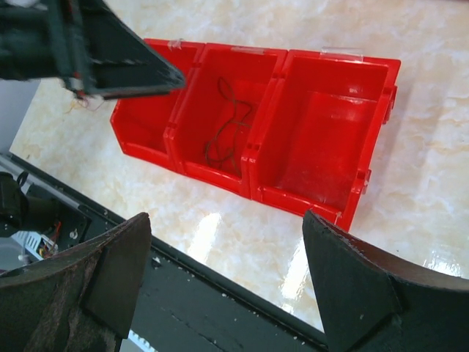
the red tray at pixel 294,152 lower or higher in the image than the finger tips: higher
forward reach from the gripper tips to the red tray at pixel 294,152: 7.5 inches
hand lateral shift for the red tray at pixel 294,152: right 3.3 inches
